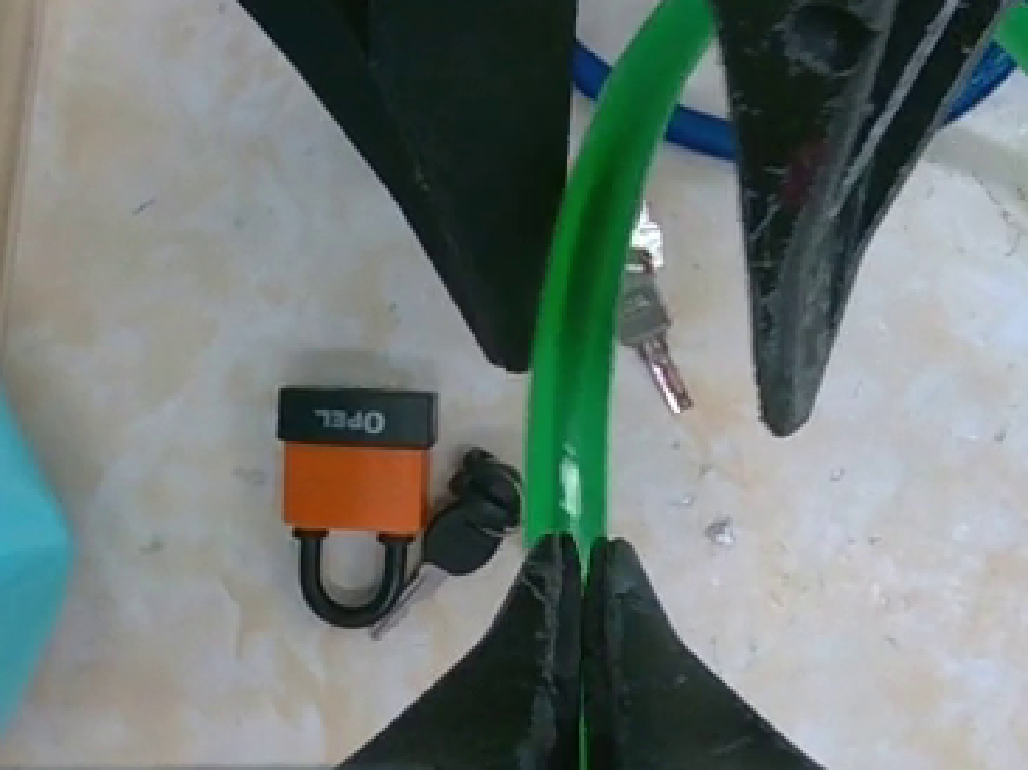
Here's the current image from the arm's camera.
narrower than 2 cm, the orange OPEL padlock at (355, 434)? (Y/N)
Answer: N.
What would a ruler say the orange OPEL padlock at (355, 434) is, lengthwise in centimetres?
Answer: 7.3 cm.
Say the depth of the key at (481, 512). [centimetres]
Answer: 36.1 cm.
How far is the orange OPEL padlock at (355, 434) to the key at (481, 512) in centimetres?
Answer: 4.4 cm.
